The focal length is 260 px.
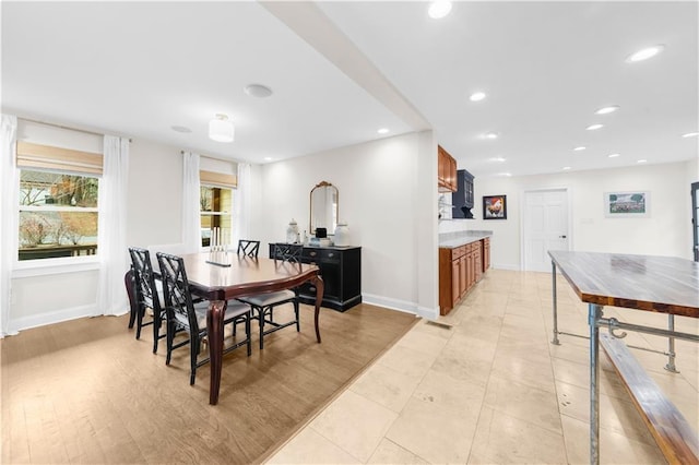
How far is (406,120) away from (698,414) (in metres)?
3.20

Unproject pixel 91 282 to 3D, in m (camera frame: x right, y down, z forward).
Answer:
(-3.47, 0.67, 3.47)

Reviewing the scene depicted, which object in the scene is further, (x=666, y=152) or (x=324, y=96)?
(x=666, y=152)

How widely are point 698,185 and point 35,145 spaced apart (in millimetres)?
9897

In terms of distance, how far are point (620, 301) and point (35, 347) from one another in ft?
15.1

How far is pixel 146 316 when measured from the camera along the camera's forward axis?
3480mm

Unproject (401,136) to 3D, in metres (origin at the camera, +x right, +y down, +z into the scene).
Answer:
(0.72, -1.32, 3.58)

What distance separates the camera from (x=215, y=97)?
2.56 meters

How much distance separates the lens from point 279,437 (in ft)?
4.94

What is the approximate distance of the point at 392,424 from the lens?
5.17ft

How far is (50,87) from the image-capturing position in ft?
7.84

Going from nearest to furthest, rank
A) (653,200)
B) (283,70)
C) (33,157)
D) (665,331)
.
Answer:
(665,331)
(283,70)
(33,157)
(653,200)

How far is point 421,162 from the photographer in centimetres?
338

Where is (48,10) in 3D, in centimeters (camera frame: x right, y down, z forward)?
(-178, -131, 153)

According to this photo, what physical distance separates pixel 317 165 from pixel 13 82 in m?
3.27

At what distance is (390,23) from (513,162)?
4.57 m

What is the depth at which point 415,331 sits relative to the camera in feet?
9.59

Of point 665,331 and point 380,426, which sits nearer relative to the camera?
point 665,331

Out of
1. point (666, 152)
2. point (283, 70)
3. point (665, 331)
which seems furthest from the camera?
point (666, 152)

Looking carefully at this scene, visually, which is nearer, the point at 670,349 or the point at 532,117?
the point at 670,349

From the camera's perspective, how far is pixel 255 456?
1.38m

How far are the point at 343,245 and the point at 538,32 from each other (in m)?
2.99

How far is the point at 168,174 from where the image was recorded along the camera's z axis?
4082mm
